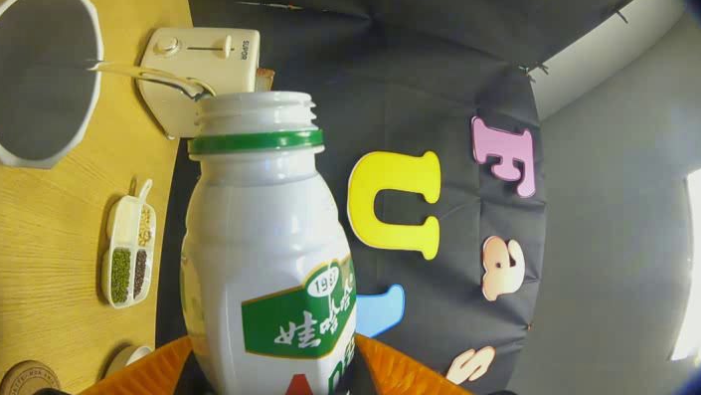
What's the depth to the bottle at (265, 276) in m? A rough figure will do.

About 0.08 m.

Depth ordering question: the spot at (426, 49) in front of the white toaster at (199, 72) relative to the camera?

No

what depth is the spot at (385, 338) at
(in m) A rough figure will do.

The camera is 0.86 m from the spot at (385, 338).

How much farther away does the spot at (205, 82) sit than the spot at (246, 346) in m? A rough figure will do.

Around 0.34 m deeper.

How far off is the spot at (417, 140) from whoever took this picture in m? A rough figure will do.

The depth is 1.06 m.

From the white toaster at (199, 72), how far is the spot at (426, 49) in m? A rough figure will do.

roughly 0.99 m

The spot at (246, 54) — depth in m? A rough figure will do.

Approximately 0.45 m.

